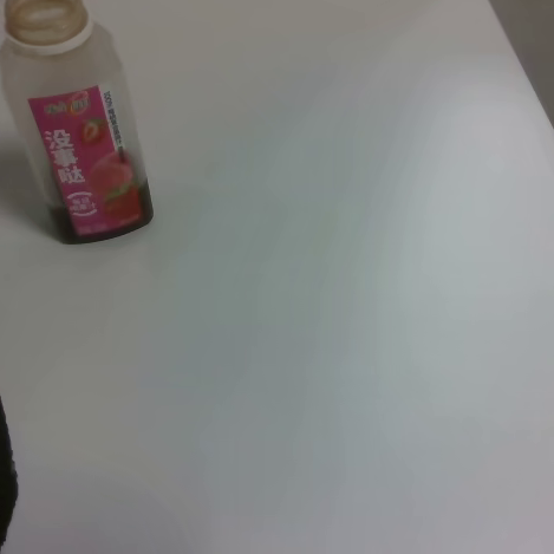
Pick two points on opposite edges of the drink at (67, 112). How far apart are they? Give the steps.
Physical size ≈ 6.0 cm
Endpoints: (18, 129), (129, 92)
Apparent size = √((129 − 18)² + (129 − 92)²) = 117 px
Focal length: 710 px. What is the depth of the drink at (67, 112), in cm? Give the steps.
Depth = focal length × physical size ÷ apparent size = 710 × 6.0 ÷ 117 = 36.4 cm
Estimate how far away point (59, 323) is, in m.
0.395
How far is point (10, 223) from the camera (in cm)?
44.0
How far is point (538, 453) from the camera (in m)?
0.353
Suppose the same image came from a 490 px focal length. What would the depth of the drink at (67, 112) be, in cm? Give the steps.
Depth = focal length × physical size ÷ apparent size = 490 × 6.0 ÷ 117 = 25.1 cm
